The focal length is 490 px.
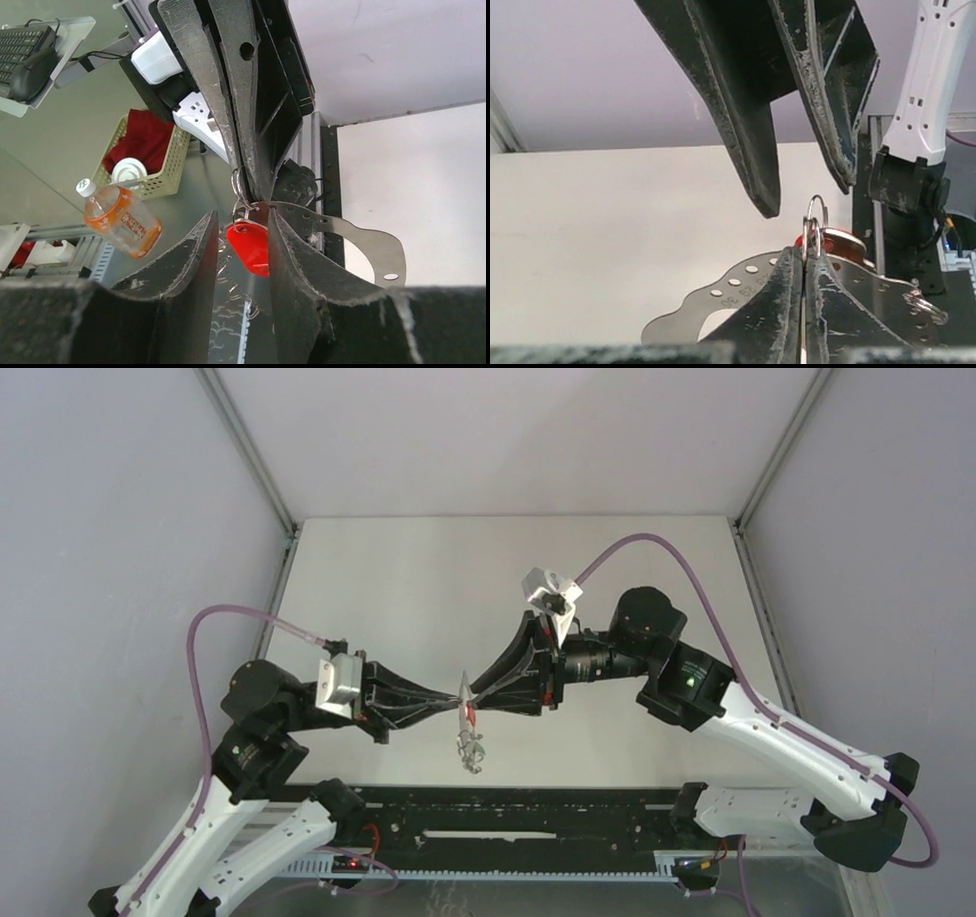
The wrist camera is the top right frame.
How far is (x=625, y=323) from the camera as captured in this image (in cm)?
64.0

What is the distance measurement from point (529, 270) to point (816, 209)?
1.402 feet

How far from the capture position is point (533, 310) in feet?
2.27

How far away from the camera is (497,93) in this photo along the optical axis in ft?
3.34

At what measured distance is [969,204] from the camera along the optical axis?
0.67 metres

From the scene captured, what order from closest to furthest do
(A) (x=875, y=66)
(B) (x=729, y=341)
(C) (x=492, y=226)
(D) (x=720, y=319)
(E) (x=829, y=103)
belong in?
(B) (x=729, y=341)
(E) (x=829, y=103)
(A) (x=875, y=66)
(D) (x=720, y=319)
(C) (x=492, y=226)

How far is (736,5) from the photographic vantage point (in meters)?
0.19

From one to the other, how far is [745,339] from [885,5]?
0.77m

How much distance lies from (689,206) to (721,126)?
64.0 centimetres

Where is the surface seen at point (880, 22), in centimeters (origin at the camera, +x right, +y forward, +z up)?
(23.8, 76.7, 25.7)

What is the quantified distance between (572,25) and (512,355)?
3.058 feet

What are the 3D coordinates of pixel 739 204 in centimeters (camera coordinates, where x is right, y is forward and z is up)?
(1.4, 77.4, -3.7)

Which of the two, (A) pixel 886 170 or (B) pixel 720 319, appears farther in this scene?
(B) pixel 720 319

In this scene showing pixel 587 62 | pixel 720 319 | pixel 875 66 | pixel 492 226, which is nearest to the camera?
pixel 875 66

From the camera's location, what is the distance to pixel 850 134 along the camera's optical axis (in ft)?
0.53

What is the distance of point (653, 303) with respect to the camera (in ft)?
2.15

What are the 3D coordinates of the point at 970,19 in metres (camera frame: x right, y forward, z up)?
(0.241, 0.469, 0.165)

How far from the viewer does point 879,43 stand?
0.79 m

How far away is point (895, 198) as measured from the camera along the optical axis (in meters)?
0.55

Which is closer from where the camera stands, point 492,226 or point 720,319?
point 720,319

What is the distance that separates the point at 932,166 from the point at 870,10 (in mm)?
347

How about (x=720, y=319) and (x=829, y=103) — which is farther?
(x=720, y=319)

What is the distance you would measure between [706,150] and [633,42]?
221mm
